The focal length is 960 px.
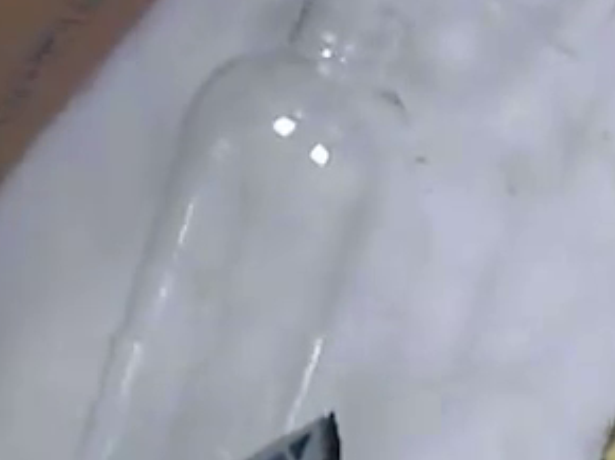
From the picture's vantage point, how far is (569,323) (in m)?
0.181

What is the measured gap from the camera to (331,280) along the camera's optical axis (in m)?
0.193

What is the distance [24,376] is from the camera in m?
0.216

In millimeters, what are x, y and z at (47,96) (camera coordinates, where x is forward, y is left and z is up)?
(193, 49, 25)

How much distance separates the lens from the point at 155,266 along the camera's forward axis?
0.204 m

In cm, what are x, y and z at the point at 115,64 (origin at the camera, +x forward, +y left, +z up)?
(20.2, 3.8, 3.3)

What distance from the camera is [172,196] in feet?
0.662

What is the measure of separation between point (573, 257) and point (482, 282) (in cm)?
1.8

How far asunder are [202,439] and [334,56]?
0.085m

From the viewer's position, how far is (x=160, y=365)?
206 mm

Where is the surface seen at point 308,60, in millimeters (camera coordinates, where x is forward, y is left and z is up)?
(191, 0, 33)

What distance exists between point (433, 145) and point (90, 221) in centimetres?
7.5

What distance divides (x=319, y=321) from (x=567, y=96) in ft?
0.216

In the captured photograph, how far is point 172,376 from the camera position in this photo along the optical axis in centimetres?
20.6

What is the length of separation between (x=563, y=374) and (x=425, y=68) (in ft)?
0.213

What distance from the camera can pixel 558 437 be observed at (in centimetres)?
18.4

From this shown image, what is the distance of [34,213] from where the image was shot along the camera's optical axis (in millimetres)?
211

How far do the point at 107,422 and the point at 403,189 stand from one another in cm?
8.3
